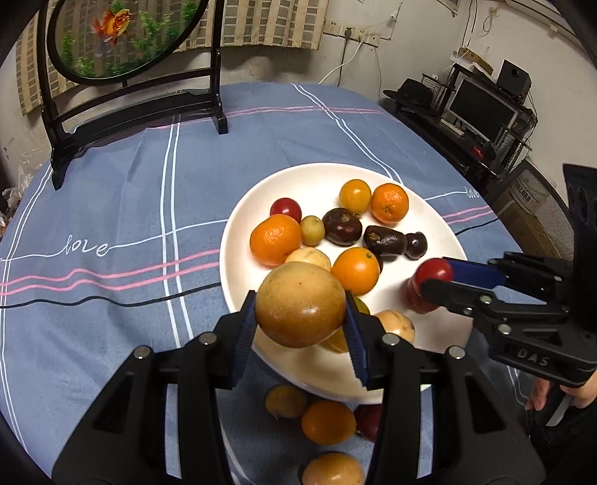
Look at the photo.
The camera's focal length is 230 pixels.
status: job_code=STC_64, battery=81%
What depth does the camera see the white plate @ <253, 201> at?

214 mm

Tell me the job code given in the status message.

The job code is STC_64.

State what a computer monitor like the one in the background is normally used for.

It is normally used to display images and text from a computer.

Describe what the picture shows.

A black gripper holds a round yellow-brown fruit above a white plate of assorted fruit on a blue tablecloth, while another gripper holds a red fruit at the right.

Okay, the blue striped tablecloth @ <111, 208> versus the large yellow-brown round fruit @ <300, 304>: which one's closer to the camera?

the large yellow-brown round fruit

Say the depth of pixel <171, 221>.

219 mm

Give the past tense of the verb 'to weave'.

The past tense of 'to weave' is 'wove'.

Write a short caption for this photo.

Gripper holding a round fruit

